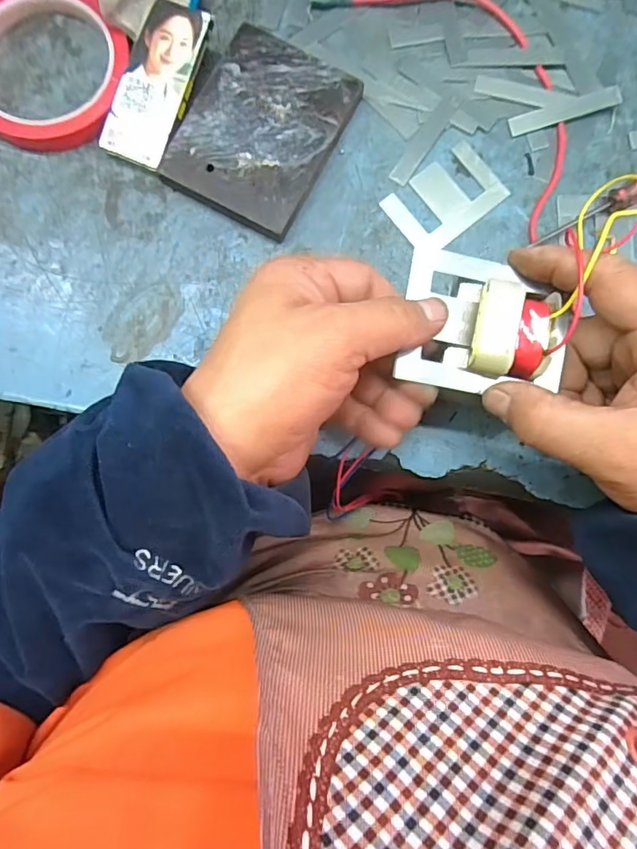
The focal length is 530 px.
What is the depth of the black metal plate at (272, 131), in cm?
30.7
